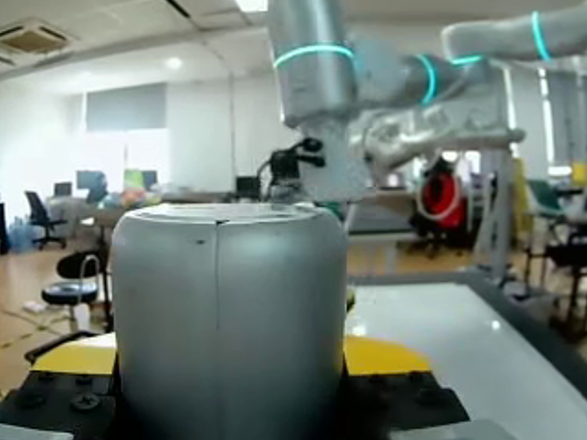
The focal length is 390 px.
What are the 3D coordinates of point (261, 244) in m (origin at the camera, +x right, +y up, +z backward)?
(-0.006, -0.005, -0.071)

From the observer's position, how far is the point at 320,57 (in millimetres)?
411

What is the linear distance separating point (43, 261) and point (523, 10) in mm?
5993

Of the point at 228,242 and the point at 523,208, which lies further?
the point at 523,208

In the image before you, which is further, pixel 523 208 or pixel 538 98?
pixel 538 98

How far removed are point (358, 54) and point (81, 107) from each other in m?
5.779

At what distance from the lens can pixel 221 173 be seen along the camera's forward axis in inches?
194.96

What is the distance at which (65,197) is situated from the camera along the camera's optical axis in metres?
4.799

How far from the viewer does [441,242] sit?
435.4cm

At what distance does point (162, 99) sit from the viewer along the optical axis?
4.873 metres

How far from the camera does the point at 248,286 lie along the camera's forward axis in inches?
2.77

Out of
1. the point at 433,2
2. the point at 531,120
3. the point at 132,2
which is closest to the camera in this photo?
the point at 132,2

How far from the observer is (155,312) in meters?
0.071

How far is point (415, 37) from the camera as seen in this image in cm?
394.7

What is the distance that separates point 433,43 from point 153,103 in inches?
147.88

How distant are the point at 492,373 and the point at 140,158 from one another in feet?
17.075

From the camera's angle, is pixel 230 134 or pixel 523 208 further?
pixel 230 134

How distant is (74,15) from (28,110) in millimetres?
2222

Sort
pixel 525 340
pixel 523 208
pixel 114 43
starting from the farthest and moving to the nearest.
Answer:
1. pixel 114 43
2. pixel 523 208
3. pixel 525 340

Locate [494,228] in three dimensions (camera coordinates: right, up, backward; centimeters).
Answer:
(125.1, -8.4, -219.1)

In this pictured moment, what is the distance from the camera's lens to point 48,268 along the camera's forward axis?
356.4 cm

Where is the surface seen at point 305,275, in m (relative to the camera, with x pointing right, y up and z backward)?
(0.002, -0.011, -0.075)

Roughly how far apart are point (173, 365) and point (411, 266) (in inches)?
148.31
